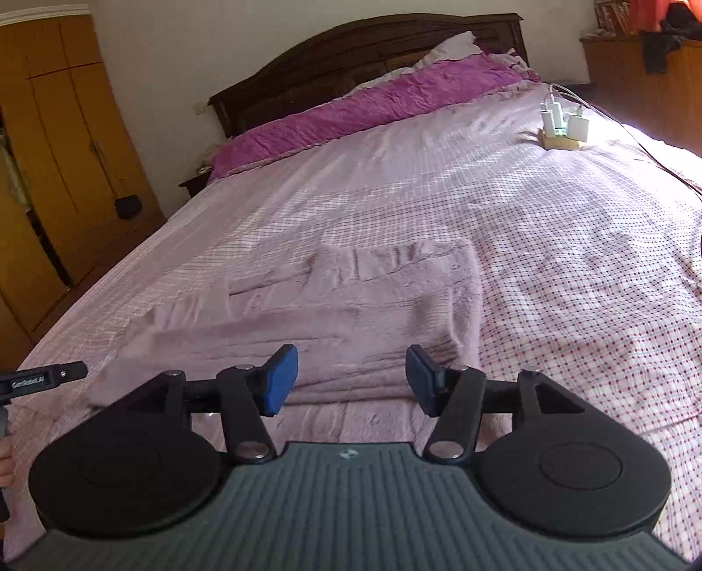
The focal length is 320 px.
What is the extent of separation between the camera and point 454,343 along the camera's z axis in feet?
0.733

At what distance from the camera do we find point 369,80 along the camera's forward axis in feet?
5.694

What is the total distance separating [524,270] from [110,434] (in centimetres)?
31.5

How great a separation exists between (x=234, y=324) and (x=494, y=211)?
1.104 feet

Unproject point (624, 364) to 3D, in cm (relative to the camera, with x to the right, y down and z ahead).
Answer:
(17.9, 5.9, 15.3)

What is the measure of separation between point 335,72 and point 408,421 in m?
2.077

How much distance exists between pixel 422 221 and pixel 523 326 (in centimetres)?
22.6

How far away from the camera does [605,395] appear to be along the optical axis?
144 millimetres

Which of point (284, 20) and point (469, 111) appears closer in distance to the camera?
point (469, 111)

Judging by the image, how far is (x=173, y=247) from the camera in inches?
31.03

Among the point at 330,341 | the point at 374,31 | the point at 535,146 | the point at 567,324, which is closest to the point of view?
the point at 567,324

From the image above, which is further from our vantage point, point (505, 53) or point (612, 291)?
point (505, 53)

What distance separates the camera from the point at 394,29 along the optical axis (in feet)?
5.227

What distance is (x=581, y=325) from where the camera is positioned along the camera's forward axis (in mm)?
200

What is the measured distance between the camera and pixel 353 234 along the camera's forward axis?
1.473 feet

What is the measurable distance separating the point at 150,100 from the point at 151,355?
258.2 cm

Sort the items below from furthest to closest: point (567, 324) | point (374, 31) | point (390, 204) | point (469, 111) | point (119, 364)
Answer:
point (374, 31), point (469, 111), point (390, 204), point (119, 364), point (567, 324)

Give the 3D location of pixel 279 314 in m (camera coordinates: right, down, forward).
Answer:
(-0.073, 0.041, 0.331)

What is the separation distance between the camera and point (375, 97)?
142.2 centimetres

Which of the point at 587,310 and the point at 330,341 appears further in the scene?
the point at 330,341

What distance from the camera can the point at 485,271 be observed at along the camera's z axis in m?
0.299

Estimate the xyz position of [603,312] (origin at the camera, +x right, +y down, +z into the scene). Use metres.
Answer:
(0.197, 0.029, 0.199)

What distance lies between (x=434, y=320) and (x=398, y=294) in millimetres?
54
